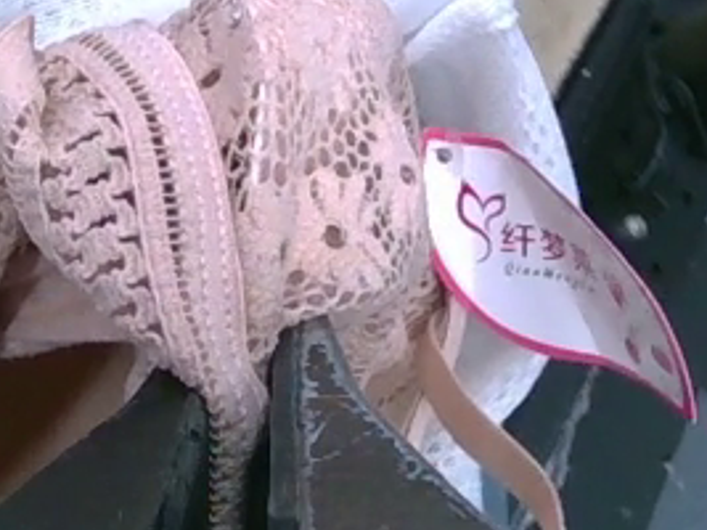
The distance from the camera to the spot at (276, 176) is 123mm.
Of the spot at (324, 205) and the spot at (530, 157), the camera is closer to the spot at (324, 205).
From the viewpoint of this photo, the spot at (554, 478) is 426mm away.
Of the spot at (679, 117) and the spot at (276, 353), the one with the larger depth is the spot at (679, 117).
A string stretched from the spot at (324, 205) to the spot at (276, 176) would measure 8mm.
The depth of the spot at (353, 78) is 135mm.
